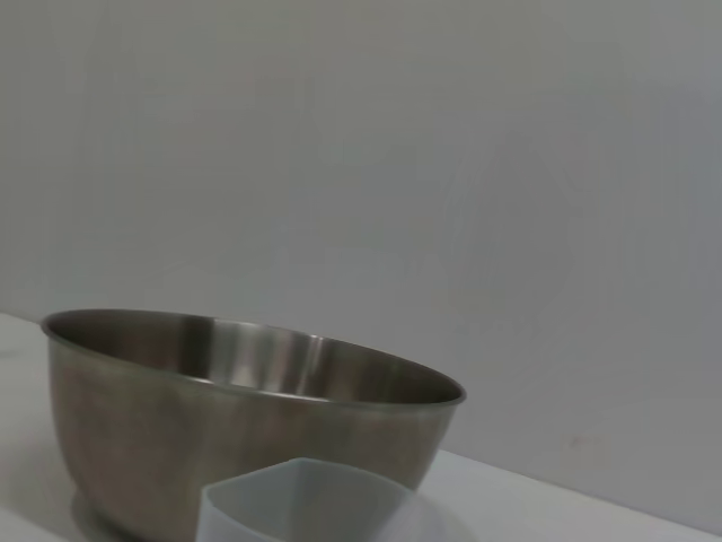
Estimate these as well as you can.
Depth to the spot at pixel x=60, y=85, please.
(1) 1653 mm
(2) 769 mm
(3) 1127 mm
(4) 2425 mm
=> 2
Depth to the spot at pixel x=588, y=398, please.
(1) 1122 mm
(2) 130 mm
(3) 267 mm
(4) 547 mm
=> 4
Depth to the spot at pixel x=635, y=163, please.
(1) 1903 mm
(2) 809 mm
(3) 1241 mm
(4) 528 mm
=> 4
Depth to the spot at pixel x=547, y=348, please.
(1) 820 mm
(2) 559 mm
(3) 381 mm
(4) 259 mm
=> 2
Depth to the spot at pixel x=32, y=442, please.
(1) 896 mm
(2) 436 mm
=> 2
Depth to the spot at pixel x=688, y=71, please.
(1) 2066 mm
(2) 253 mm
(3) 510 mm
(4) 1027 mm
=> 3
